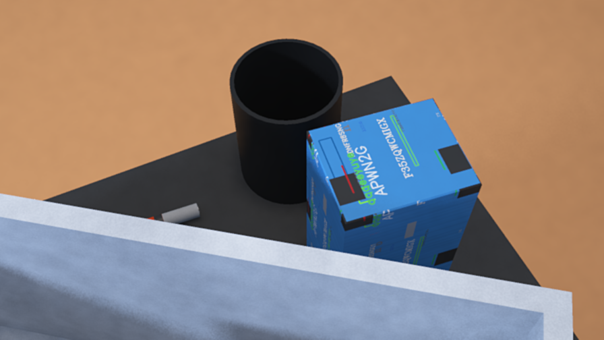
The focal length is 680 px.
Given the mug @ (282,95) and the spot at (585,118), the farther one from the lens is the spot at (585,118).
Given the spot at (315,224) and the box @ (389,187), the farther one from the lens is the spot at (315,224).
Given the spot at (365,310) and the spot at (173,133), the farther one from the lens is the spot at (173,133).
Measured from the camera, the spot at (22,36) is 5 ft away.
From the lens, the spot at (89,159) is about 5 ft away.
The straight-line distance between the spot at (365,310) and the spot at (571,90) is 4 ft.
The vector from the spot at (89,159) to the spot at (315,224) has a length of 3 ft.
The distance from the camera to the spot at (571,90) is 5 ft.
